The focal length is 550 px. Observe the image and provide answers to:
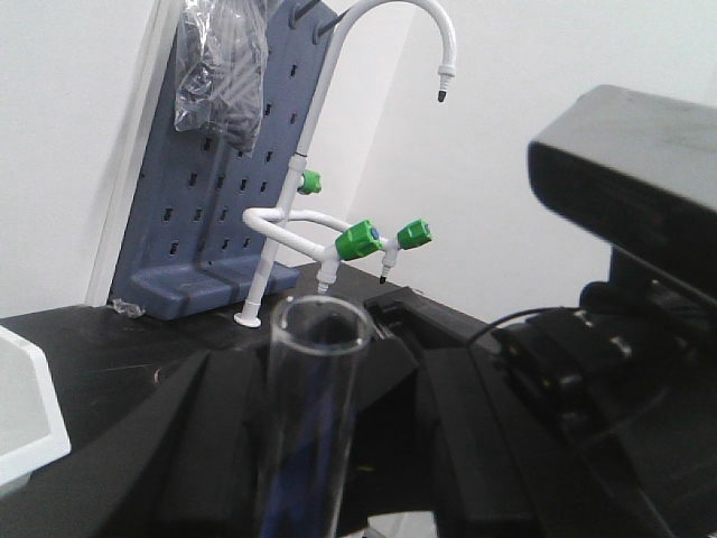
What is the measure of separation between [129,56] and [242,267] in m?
0.42

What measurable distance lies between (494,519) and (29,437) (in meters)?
0.42

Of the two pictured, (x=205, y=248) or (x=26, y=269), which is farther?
(x=205, y=248)

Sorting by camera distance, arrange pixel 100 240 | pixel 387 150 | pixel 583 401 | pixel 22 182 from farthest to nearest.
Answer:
pixel 387 150 > pixel 100 240 > pixel 22 182 > pixel 583 401

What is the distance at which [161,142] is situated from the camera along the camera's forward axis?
2.417 feet

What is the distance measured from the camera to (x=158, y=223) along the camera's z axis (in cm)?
79.0

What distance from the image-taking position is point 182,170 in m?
0.79

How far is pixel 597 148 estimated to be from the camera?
117 mm

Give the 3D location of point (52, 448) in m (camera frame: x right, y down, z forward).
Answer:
(-0.203, 0.139, 0.383)

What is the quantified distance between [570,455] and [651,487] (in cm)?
5.0

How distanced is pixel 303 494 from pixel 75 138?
2.160 feet

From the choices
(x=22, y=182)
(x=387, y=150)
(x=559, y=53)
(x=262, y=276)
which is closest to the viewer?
(x=22, y=182)

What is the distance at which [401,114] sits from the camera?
1.45m

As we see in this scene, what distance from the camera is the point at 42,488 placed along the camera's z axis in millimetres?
68

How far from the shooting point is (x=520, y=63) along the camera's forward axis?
4.346 feet

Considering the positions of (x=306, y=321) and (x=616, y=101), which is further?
(x=616, y=101)

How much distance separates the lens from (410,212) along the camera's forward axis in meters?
1.46

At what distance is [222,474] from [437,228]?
1394 millimetres

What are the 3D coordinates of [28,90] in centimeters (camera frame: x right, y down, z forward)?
(-33.3, -16.5, 58.0)

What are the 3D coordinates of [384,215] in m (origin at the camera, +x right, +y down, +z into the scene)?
(0.103, -0.085, 1.486)

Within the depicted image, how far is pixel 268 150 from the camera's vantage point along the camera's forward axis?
3.228ft

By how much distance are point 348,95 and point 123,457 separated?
125.9 cm

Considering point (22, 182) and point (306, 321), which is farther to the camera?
point (22, 182)
